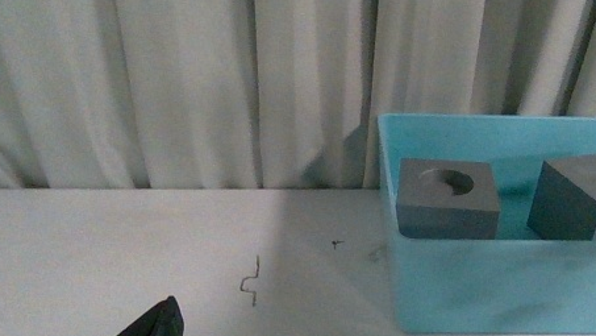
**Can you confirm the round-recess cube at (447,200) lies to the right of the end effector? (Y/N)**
Y

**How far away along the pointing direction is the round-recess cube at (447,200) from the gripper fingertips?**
Approx. 12.1 inches

